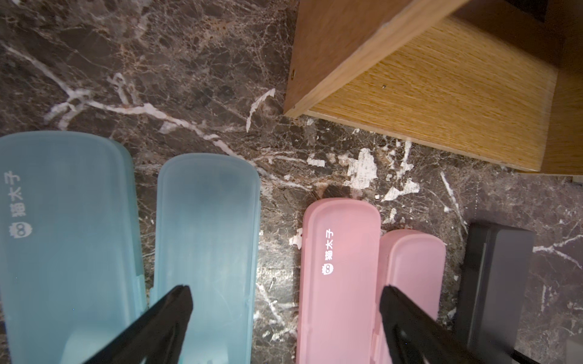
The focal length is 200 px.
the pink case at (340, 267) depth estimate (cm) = 18.6
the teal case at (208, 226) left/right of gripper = left
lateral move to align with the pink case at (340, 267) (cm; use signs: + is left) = -5.1
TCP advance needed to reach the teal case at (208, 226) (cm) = 6.3
